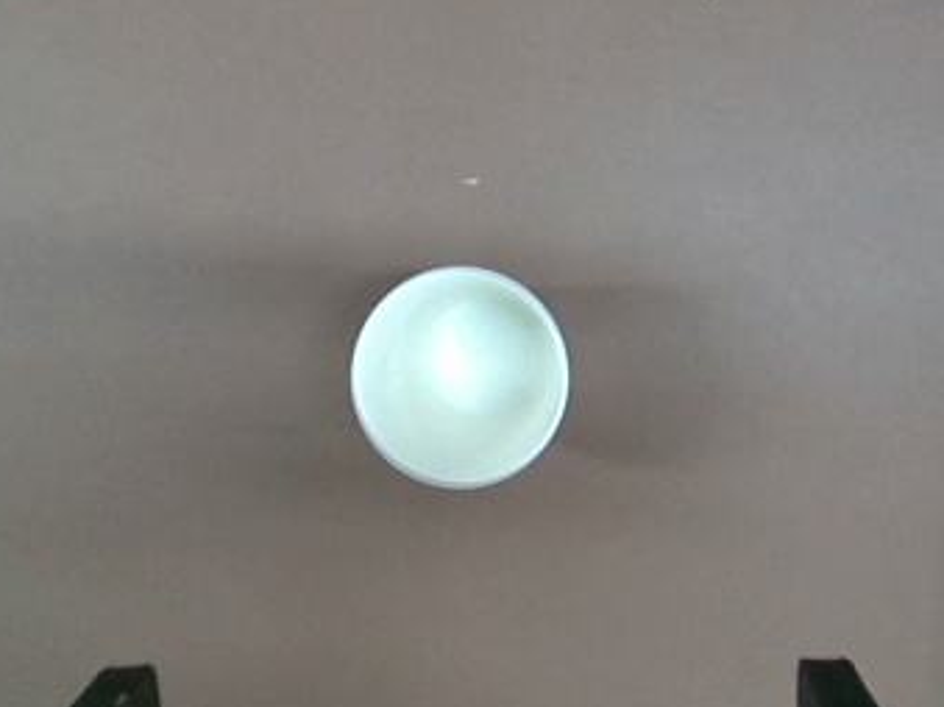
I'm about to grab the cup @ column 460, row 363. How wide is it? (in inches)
3

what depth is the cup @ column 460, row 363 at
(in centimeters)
45

